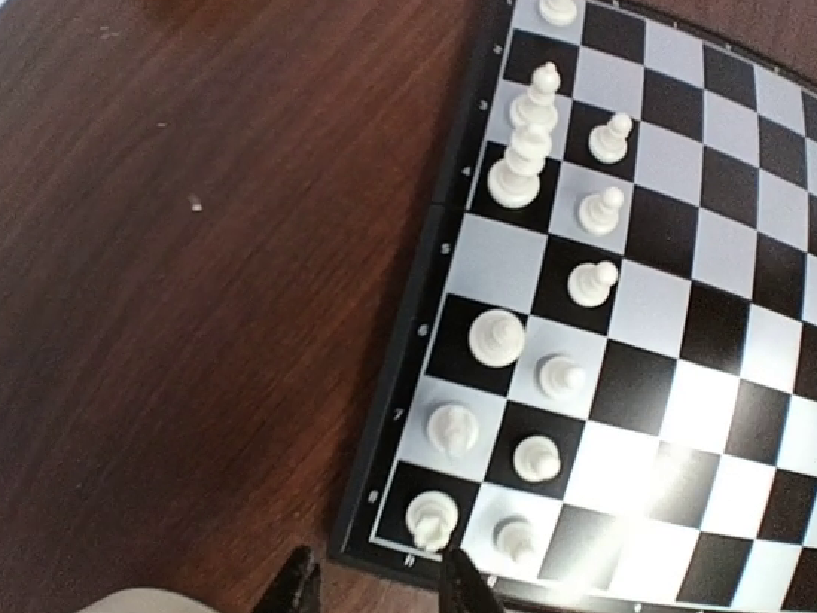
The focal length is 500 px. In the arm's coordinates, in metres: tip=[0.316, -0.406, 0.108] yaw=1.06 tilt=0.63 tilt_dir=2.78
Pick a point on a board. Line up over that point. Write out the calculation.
Board: pixel (686, 515)
Spot straight below the gripper: (403, 499)
Offset right in the image ≈ 0.112 m
Offset up in the image ≈ -0.013 m
Image right, in the arm's axes = (cos(yaw), sin(yaw)) = (cos(1.06), sin(1.06)) = (0.489, 0.872)
Image up, in the arm's axes = (-sin(yaw), cos(yaw)) = (-0.872, 0.489)
Move = offset right × image right + offset up × image up = 0.112 × (0.489, 0.872) + (-0.013) × (-0.872, 0.489) = (0.066, 0.091) m
Goal = tip + move = (0.316, -0.406) + (0.066, 0.091) = (0.382, -0.315) m
Distance to move = √(0.066² + 0.091²) = 0.112 m
Already lined up (within 0.02 m)? 0.112 ≥ 0.02, so no
